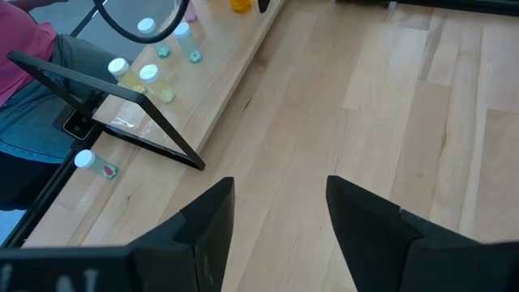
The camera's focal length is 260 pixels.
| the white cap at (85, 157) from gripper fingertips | 36.4 cm. |
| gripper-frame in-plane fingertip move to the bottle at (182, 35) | 12.2 cm to the left, 7.1 cm up. |
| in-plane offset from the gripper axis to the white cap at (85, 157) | 25.6 cm to the left, 9.1 cm down. |
